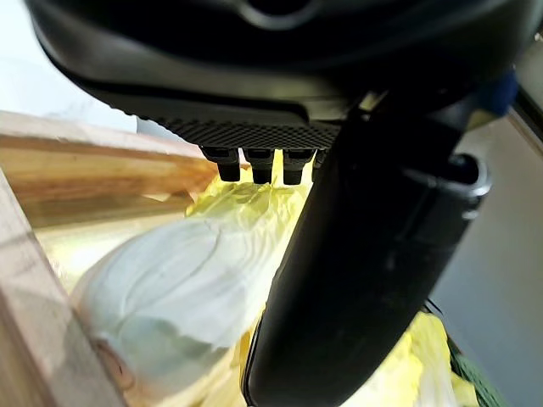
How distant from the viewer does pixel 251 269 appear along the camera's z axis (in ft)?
0.451

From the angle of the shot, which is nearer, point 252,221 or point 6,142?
point 6,142

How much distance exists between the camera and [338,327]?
0.051 meters

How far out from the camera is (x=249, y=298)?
12.8cm

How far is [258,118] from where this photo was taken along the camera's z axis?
0.202ft

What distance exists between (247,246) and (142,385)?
2.98 inches

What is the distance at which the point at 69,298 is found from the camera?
0.274 ft

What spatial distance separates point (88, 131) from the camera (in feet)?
0.404

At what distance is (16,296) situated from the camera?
0.071 metres

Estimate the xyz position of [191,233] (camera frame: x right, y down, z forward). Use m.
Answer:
(-0.048, 0.011, 0.134)

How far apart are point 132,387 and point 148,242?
0.055 meters

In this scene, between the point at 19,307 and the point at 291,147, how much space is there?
90 mm

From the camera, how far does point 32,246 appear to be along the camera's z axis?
0.084 metres

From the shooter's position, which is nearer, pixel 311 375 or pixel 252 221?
pixel 311 375

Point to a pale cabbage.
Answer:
[169, 288]

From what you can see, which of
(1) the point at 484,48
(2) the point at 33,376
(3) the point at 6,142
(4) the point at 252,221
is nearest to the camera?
(1) the point at 484,48

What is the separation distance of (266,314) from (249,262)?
7.8 cm

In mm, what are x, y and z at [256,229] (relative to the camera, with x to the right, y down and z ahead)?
(-16, 10, 154)
